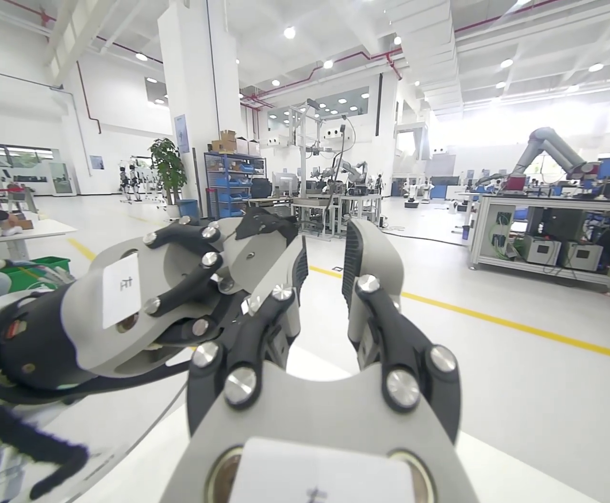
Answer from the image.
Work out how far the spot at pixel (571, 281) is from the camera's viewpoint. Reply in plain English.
In camera coordinates, the spot at pixel (571, 281) has a depth of 2160 millimeters.
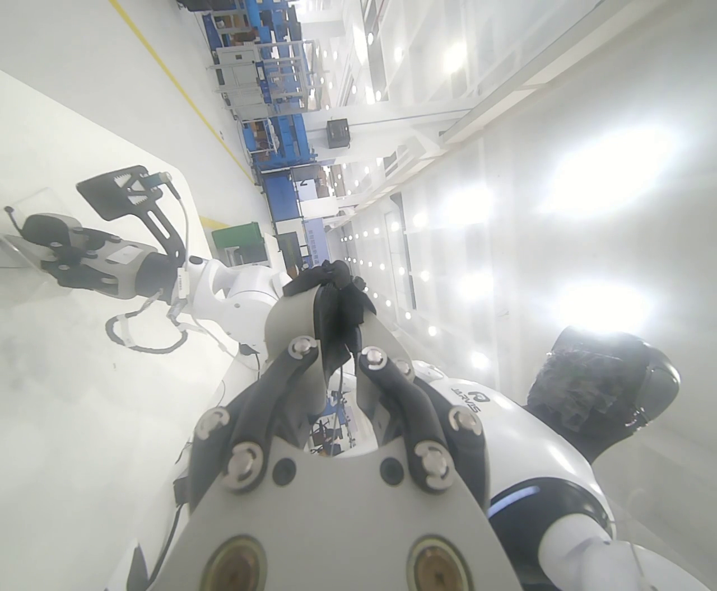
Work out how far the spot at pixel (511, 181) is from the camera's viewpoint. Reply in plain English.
In camera coordinates, the spot at pixel (511, 181) has a depth of 2868 millimeters.
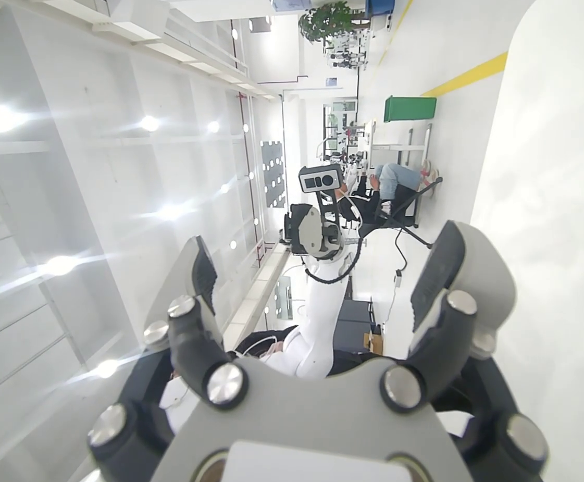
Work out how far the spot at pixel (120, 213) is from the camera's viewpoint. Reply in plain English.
In camera coordinates, the spot at pixel (120, 213) has a depth of 4971 millimeters.
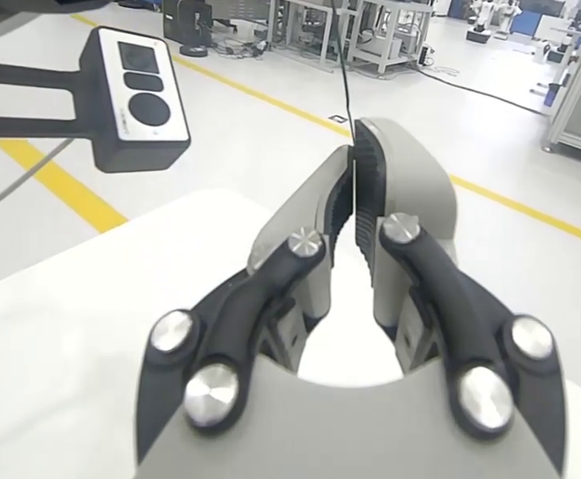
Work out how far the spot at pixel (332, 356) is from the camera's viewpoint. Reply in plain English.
In camera coordinates, the spot at pixel (332, 356) has a depth of 393 millimeters.
